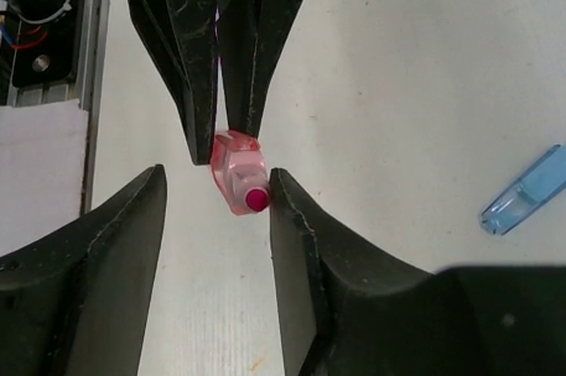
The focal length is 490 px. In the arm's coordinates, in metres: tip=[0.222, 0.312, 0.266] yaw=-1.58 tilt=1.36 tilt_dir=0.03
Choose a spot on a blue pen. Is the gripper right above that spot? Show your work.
Blue pen: at (540, 182)
Where the gripper would land: (225, 192)
Gap right in the image ≈ 0.183 m
Gap up in the image ≈ 0.067 m
Image right, in the arm's axes = (cos(yaw), sin(yaw)) = (cos(-1.58), sin(-1.58)) = (-0.009, -1.000)
Image up, in the arm's axes = (-sin(yaw), cos(yaw)) = (1.000, -0.009)
Move = gap right × image right + gap up × image up = 0.183 × (-0.009, -1.000) + 0.067 × (1.000, -0.009) = (0.065, -0.184) m
Goal = tip + move = (0.222, 0.312) + (0.065, -0.184) = (0.287, 0.128) m
Length of the move = √(0.065² + (-0.184)²) = 0.195 m
Lined up (within 0.02 m)? 0.195 ≥ 0.02, so no
